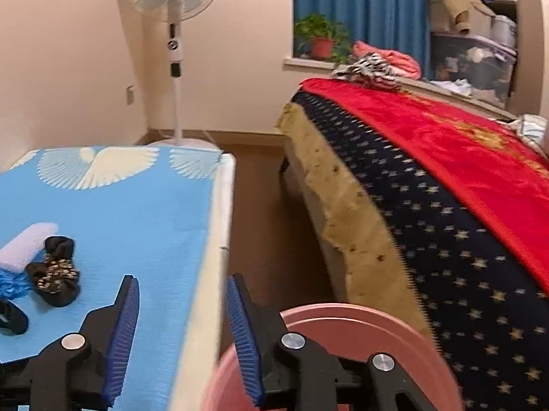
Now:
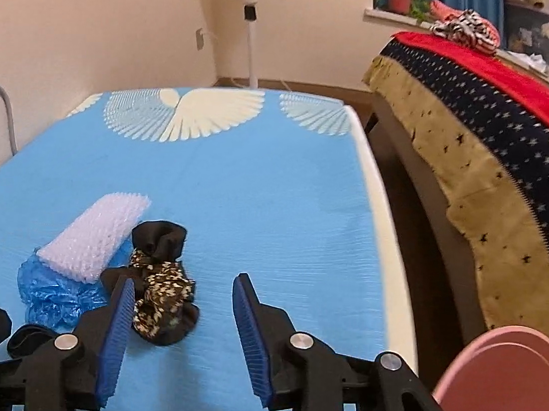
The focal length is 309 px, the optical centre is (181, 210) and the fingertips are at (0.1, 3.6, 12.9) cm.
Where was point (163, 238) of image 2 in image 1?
[59, 245]
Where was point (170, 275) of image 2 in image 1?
[61, 266]
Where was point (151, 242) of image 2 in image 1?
[53, 247]
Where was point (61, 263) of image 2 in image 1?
[4, 262]
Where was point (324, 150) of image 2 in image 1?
[188, 190]
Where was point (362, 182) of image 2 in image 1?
[208, 210]
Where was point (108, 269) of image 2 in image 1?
[30, 264]
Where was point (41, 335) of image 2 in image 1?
out of view
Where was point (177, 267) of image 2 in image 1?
[67, 262]
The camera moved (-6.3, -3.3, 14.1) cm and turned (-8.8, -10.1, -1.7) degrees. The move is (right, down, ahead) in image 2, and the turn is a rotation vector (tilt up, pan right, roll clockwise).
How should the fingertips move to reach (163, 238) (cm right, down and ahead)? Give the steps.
Same point in image 1: (59, 245)
Lens distortion: too large to triangulate
Estimated depth: about 19.4 cm
Right of the camera = (x - centre x) * depth / focal length = (163 - 181) * 19.4 / 309 = -1.1 cm
Down from the camera = (y - centre y) * depth / focal length = (238 - 210) * 19.4 / 309 = 1.8 cm
From the fingertips = (right, down, depth) - fingertips = (-1.1, 1.8, 19.4) - (0.1, 3.6, 12.9) = (-1.2, -1.8, 6.5) cm
Would the fingertips close on that exact spot? no
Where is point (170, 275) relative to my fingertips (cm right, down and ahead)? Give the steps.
Same point in image 1: (61, 266)
Lens distortion: too large to triangulate
Estimated depth: about 18.2 cm
Right of the camera = (x - centre x) * depth / focal length = (170 - 181) * 18.2 / 309 = -0.6 cm
Down from the camera = (y - centre y) * depth / focal length = (275 - 210) * 18.2 / 309 = 3.8 cm
From the fingertips = (right, down, depth) - fingertips = (-0.6, 3.8, 18.2) - (0.1, 3.6, 12.9) = (-0.7, 0.2, 5.3) cm
Would the fingertips close on that exact spot? no
